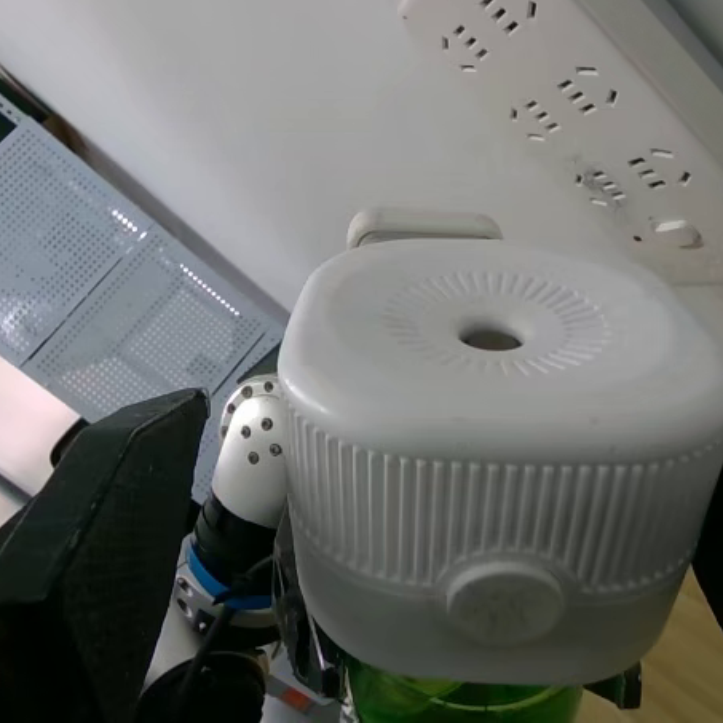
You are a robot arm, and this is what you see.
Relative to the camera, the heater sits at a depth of 66 mm.
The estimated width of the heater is 52 mm.
